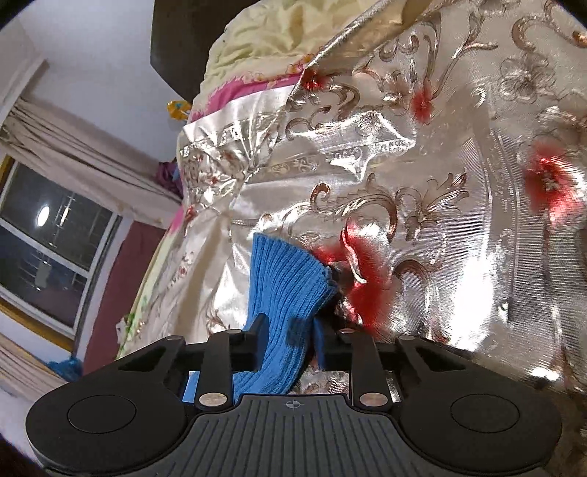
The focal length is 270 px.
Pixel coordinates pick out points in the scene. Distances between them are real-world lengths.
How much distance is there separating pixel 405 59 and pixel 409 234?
4.55 inches

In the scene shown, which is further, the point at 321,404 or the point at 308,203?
the point at 308,203

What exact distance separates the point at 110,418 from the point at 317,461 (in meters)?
0.043

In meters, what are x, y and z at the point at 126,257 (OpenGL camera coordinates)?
(-1.293, -0.026, -1.830)

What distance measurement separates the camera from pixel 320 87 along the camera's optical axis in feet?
0.588

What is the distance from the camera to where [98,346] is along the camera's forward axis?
5.852 feet

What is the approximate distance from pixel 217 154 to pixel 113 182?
1.689 m

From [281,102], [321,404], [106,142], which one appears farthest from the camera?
[106,142]

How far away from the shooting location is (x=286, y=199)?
22.2 centimetres

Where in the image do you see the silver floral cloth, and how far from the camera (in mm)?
(440, 184), 112 mm

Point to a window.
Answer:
(48, 235)

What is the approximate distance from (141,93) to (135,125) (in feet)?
1.265

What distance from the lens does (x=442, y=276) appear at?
9.8cm

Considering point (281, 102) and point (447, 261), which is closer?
point (447, 261)

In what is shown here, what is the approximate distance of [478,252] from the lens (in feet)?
0.285

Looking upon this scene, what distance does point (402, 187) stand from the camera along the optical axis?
5.27 inches

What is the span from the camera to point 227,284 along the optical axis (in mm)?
280

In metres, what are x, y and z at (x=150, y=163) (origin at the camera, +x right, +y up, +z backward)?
(-1.145, 0.719, -1.881)

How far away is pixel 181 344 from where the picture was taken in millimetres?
82
